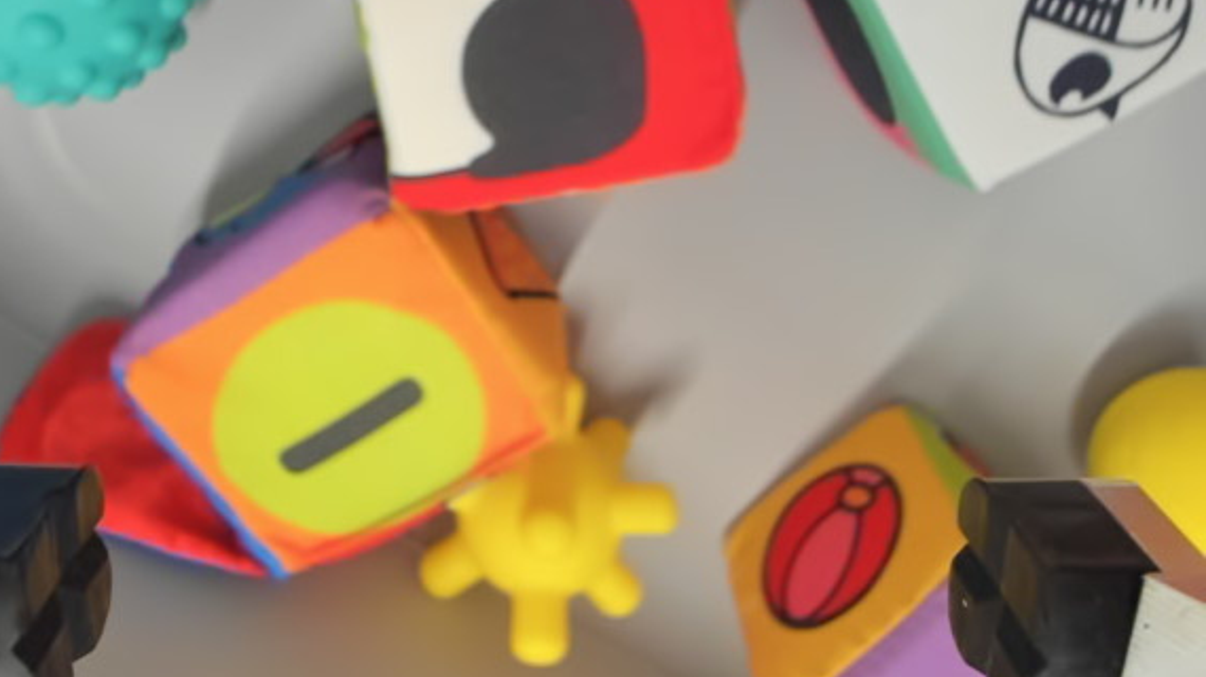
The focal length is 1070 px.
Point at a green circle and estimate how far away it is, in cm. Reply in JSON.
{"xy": [352, 407], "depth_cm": 25.3}
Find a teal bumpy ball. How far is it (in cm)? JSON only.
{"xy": [66, 20], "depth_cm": 24.0}
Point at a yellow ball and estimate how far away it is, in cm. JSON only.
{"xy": [1147, 443], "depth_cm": 29.8}
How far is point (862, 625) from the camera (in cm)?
27.4
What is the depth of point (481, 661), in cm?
30.5
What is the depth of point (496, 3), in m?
0.22
